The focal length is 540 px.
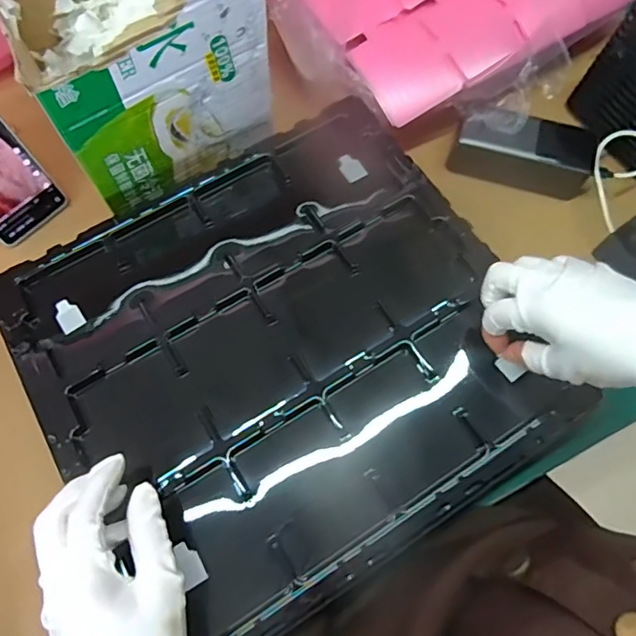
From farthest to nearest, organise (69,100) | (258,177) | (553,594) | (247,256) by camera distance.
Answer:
1. (258,177)
2. (247,256)
3. (69,100)
4. (553,594)

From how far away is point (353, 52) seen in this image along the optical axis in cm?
50.8

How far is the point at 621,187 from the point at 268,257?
381mm

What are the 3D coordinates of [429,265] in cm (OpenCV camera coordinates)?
(9.3, -4.5, 45.7)

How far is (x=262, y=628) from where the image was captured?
1.181 feet

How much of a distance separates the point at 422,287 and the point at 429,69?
216mm

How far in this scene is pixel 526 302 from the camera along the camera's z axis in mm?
376

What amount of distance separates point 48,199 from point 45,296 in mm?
136

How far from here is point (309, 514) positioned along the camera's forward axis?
0.391m

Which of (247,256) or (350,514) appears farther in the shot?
(247,256)

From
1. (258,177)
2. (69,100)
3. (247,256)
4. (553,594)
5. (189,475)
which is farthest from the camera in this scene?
(258,177)

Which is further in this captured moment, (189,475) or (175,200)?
(175,200)

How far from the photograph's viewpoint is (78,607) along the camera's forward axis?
1.018 ft

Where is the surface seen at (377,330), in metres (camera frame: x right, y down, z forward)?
(0.047, 0.009, 0.440)

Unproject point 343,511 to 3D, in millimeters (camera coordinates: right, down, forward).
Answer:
(17, 135, 390)

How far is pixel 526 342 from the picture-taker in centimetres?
41.0

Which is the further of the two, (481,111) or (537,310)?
(481,111)

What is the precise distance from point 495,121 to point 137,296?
14.69 inches

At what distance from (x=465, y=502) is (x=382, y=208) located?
0.242 metres

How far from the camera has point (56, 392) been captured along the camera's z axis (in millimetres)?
408

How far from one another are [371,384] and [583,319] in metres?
0.152

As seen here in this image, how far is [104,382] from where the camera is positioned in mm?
425

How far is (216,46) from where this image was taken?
0.402m
